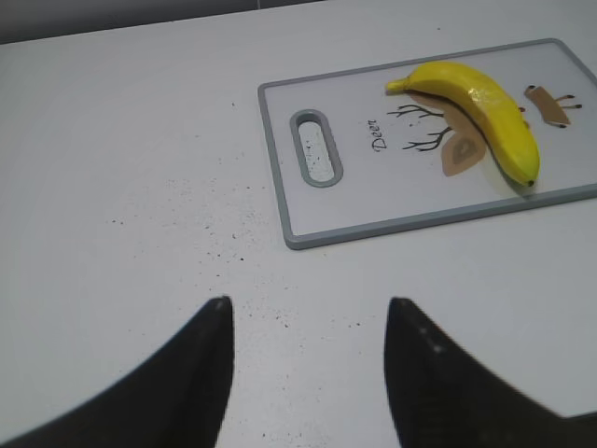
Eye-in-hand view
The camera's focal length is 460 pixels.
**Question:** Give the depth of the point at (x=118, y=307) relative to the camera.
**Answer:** 14.7in

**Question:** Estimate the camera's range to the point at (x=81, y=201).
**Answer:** 17.5in

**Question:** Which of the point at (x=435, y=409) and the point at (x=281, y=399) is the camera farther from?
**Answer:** the point at (x=281, y=399)

